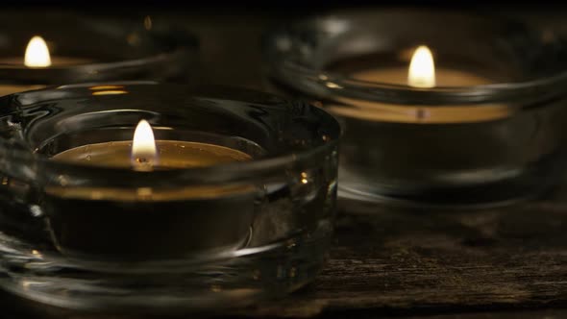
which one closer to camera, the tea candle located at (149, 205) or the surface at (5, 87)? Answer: The tea candle located at (149, 205).
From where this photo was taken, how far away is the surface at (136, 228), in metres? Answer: Roughly 0.254 metres.
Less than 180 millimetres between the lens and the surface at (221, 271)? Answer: No.
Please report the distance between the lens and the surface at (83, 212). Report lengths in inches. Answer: Roughly 10.1 inches.
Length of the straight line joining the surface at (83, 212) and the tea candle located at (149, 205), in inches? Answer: Roughly 0.5 inches.
